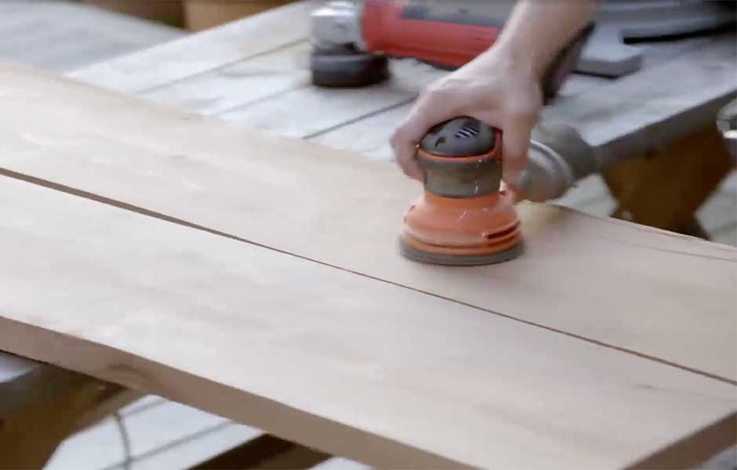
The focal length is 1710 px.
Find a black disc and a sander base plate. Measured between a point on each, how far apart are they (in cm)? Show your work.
Black disc: at (348, 69), depth ≈ 239.1 cm
Sander base plate: at (459, 258), depth ≈ 176.4 cm
Difference across the image ≈ 28.4 cm
Depth difference = 239.1 - 176.4 = 62.7 cm
Distance = sqrt(difference across the image^2 + depth difference^2) = sqrt(28.4^2 + 62.7^2) = 68.8 cm
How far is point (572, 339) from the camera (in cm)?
160.0
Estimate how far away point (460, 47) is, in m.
2.292
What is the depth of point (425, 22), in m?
2.322
